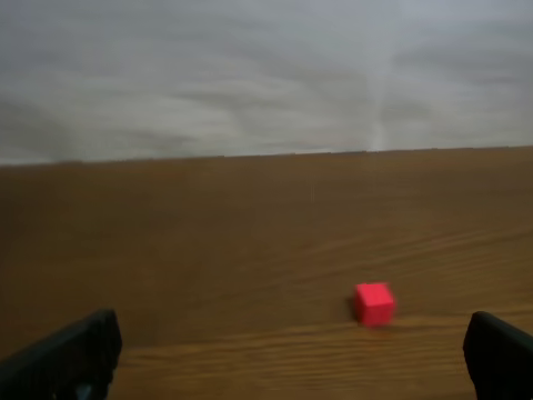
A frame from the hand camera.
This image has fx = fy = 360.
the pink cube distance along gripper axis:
171 millimetres
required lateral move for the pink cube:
Right
